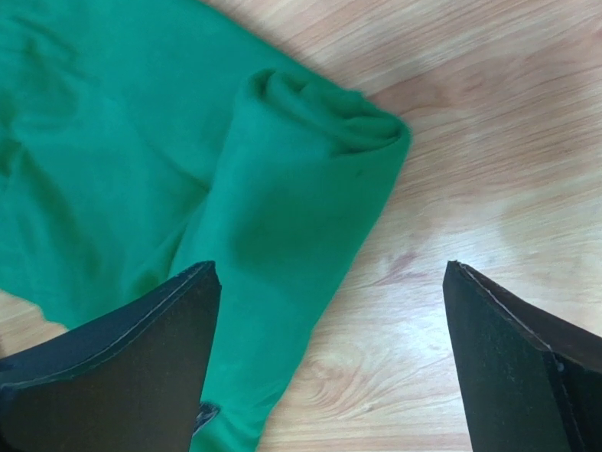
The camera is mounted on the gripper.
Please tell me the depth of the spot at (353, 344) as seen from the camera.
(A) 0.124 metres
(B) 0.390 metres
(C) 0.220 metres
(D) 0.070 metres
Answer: C
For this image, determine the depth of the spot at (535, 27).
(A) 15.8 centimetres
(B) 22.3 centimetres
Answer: A
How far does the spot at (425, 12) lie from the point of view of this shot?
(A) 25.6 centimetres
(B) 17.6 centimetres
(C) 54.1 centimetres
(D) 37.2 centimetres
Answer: B
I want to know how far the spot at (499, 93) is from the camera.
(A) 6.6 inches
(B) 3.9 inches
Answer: A
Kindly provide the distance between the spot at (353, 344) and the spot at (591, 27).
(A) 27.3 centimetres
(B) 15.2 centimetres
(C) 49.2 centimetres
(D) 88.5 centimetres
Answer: B
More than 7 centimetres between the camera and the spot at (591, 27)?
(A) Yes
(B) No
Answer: A
